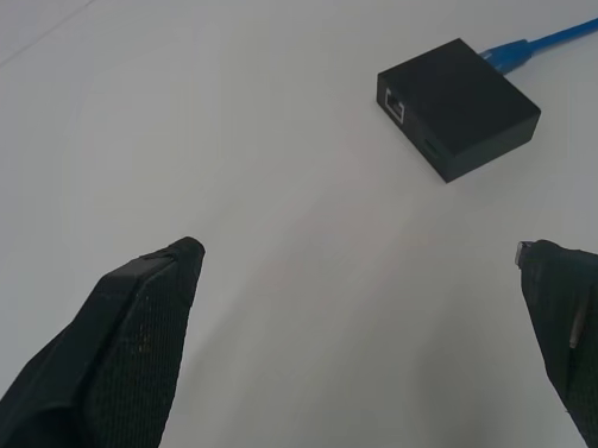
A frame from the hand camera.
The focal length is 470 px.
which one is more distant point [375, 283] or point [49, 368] point [375, 283]
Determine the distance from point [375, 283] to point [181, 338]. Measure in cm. 9.4
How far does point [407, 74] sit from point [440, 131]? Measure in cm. 3.5
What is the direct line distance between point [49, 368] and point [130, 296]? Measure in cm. 1.4
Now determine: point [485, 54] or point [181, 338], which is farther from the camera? point [485, 54]
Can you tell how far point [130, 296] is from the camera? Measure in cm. 7.1
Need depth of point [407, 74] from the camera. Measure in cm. 20.0
